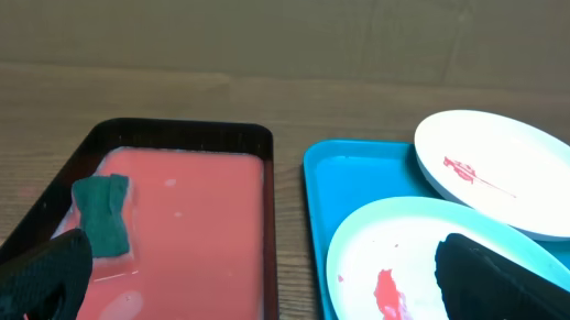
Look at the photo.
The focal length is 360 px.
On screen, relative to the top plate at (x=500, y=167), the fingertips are lower.
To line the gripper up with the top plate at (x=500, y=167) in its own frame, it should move 26.5 cm to the right and 14.9 cm down.
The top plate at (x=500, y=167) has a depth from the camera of 40.0 cm.
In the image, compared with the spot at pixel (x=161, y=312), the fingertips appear higher.
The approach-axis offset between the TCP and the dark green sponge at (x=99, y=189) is 17.7 cm.
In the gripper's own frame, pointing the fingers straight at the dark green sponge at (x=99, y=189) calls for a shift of 14.1 cm to the left and 11.3 cm down.
